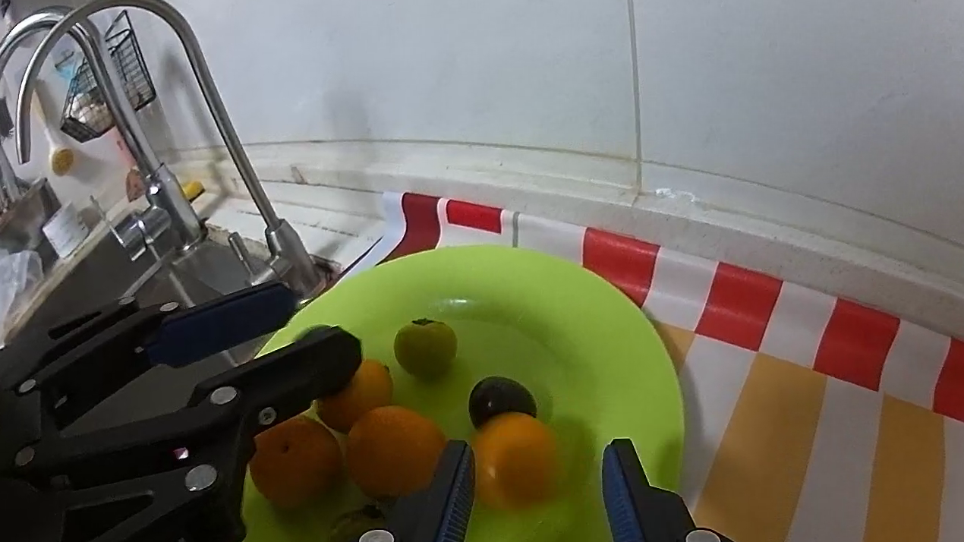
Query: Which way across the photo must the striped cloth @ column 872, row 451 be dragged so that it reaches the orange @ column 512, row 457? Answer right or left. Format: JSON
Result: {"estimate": "left"}
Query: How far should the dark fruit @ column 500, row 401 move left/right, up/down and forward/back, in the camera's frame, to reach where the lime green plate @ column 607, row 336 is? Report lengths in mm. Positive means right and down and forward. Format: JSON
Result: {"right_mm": 45, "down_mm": -24, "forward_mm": 27}
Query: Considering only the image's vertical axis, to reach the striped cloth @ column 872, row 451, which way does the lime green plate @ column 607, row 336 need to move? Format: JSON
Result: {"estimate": "down"}
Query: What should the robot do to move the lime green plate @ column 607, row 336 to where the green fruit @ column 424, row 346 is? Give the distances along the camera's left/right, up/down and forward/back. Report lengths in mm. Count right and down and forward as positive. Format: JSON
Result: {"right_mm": -81, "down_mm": 4, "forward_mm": 1}
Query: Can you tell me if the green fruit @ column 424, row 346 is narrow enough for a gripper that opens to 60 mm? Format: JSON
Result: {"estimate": true}
